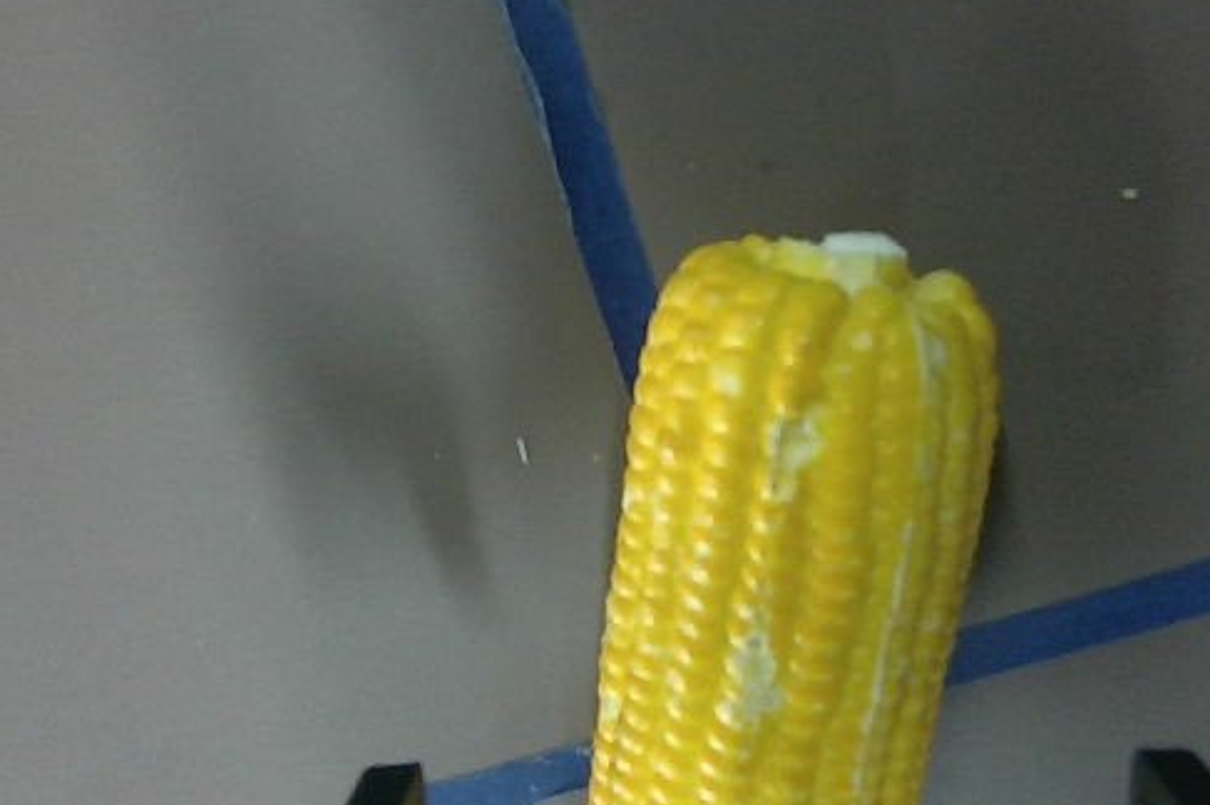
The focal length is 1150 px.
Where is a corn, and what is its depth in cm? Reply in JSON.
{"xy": [788, 617], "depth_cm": 14.8}
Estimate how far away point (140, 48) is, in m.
0.180
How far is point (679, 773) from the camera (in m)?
0.156
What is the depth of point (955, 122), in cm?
18.1
